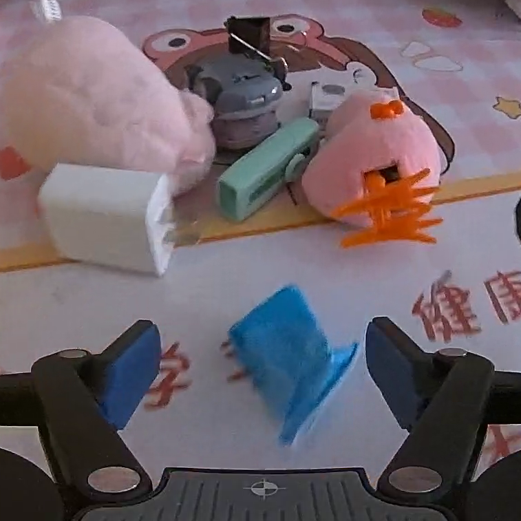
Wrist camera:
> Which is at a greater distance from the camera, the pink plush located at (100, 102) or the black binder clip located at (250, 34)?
black binder clip
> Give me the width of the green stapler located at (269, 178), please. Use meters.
0.024
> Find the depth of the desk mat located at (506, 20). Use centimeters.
44.0
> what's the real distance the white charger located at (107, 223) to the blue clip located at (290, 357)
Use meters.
0.093
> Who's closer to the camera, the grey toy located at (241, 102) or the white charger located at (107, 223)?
white charger
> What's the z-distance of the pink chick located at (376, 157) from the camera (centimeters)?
22.2
